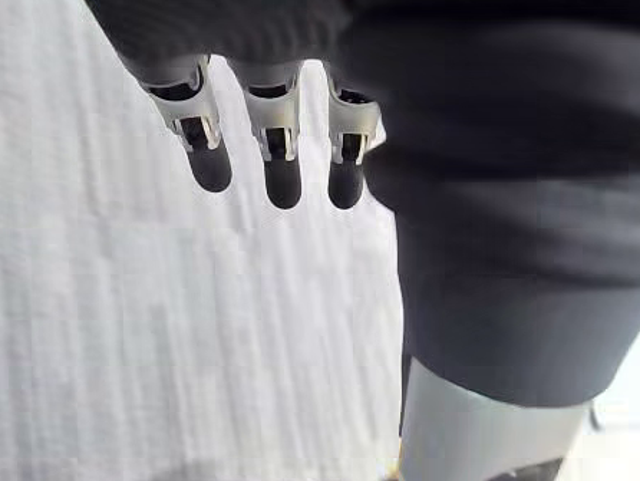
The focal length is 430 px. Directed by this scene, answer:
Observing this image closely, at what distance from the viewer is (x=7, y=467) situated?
480mm

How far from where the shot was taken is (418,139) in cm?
6.0

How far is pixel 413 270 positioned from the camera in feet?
0.238

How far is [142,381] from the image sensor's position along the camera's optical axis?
1.975ft

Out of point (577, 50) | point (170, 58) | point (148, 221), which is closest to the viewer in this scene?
point (577, 50)

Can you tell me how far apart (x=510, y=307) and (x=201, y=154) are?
0.138 m

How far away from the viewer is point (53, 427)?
0.518 metres

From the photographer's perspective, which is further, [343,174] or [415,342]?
[343,174]

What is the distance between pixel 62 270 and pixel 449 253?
2.002 feet

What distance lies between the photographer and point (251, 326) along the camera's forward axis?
2.473ft

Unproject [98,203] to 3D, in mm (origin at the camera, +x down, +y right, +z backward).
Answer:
(-49, -298, -628)

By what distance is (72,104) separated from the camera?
0.640 meters

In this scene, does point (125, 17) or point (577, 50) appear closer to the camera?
point (577, 50)

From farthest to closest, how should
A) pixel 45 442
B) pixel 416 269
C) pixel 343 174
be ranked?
pixel 45 442
pixel 343 174
pixel 416 269

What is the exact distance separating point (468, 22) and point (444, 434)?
0.243 ft

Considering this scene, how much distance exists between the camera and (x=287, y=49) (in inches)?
3.34

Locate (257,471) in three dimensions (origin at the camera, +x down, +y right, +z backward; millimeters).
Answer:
(368, -98, -683)

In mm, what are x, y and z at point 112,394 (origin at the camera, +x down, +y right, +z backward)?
(196, -261, -571)

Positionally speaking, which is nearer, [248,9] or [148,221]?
[248,9]

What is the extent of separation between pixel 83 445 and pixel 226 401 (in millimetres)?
200

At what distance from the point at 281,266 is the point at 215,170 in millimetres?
652

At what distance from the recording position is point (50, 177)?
0.596m

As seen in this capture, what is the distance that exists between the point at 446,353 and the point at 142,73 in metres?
0.093
